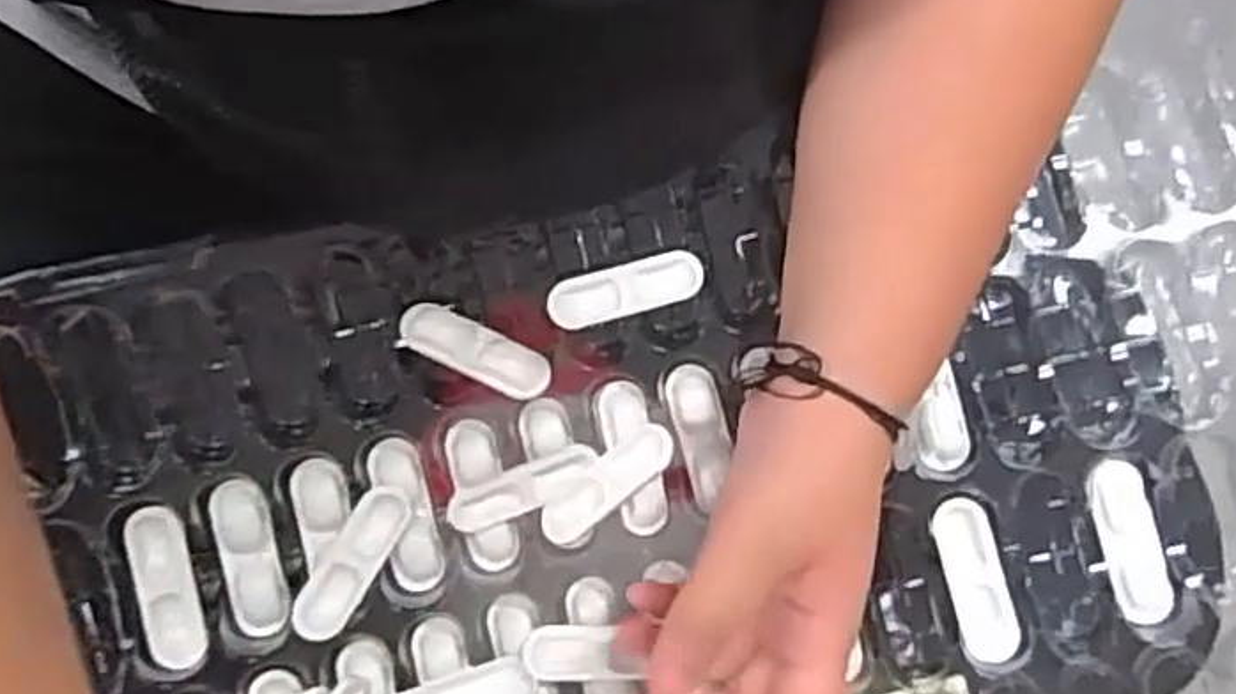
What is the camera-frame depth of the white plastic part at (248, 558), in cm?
42.3
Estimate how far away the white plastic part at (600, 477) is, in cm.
42.7
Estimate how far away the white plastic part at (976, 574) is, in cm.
41.8
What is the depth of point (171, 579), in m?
0.41
